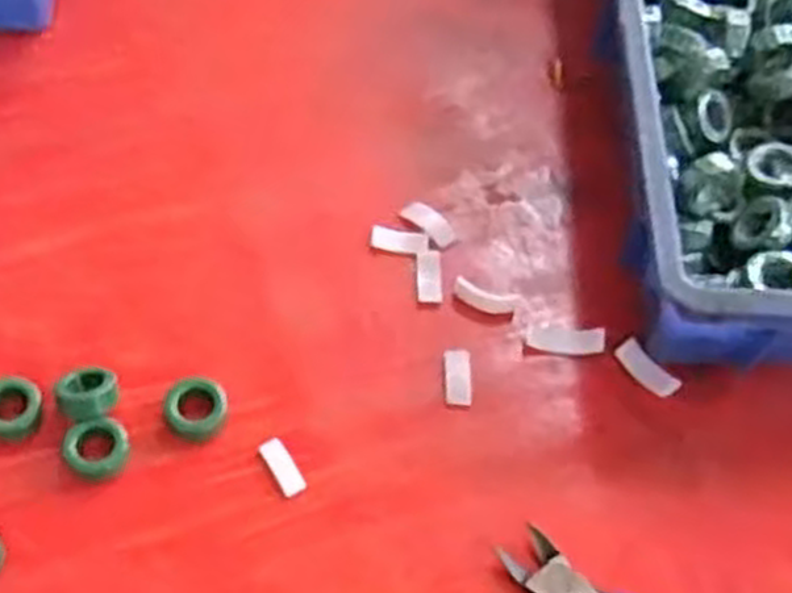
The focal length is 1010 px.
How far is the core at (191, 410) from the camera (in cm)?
49.8
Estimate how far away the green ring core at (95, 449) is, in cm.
48.6
